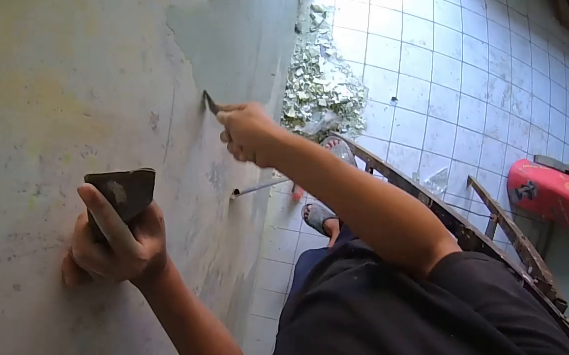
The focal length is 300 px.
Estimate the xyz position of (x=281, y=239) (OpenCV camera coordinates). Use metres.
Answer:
(-0.014, 0.389, 1.886)

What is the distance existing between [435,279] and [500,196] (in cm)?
183.6

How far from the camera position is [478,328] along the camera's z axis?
7.76 inches

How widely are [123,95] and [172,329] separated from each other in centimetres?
29.0

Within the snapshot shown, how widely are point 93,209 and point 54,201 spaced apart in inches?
1.83

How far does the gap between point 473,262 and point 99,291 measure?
41.7 centimetres

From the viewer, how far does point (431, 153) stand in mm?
1707

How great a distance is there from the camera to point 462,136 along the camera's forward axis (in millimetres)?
1657

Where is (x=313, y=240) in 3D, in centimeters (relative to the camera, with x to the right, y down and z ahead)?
(17.6, 36.9, 176.3)

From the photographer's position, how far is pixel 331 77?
1.681m

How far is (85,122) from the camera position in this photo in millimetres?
225

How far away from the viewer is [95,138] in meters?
0.243

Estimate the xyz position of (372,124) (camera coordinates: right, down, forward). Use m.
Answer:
(0.520, -0.319, 1.723)

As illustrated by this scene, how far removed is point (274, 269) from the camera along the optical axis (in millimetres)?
1806

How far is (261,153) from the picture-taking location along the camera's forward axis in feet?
1.342

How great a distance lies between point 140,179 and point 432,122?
1823 millimetres

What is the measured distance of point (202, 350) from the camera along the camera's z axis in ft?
1.115

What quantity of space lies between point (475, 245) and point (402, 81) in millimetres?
1368
